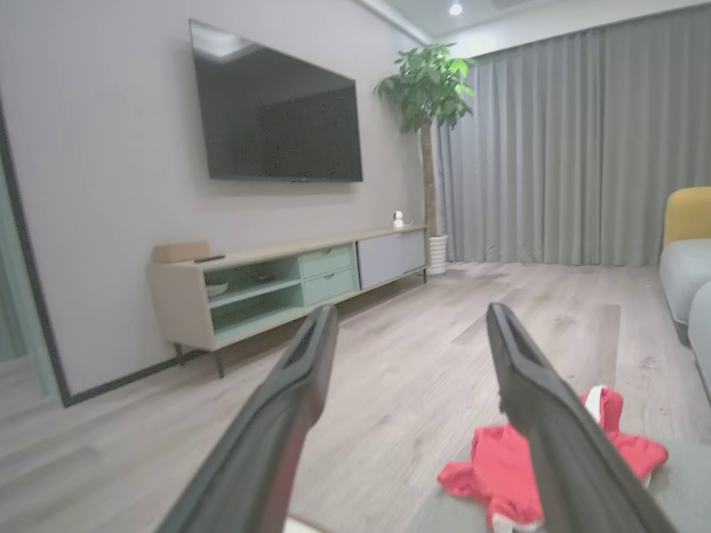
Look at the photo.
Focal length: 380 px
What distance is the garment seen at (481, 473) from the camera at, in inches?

15.9 in

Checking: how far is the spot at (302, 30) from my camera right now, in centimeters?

254.5 cm

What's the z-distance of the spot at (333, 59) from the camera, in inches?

109.4 in

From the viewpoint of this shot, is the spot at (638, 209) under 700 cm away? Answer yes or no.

yes

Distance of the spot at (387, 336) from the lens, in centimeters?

203.5 cm

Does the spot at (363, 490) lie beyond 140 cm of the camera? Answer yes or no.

no

